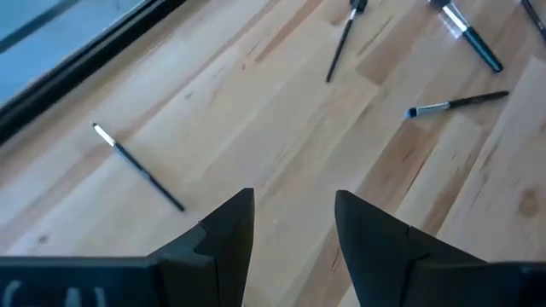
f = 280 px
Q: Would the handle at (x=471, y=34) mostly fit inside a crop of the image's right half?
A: yes
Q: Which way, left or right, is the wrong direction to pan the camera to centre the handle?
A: left
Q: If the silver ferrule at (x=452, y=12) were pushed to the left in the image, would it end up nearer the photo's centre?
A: yes
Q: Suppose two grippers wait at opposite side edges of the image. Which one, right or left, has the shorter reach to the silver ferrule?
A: right
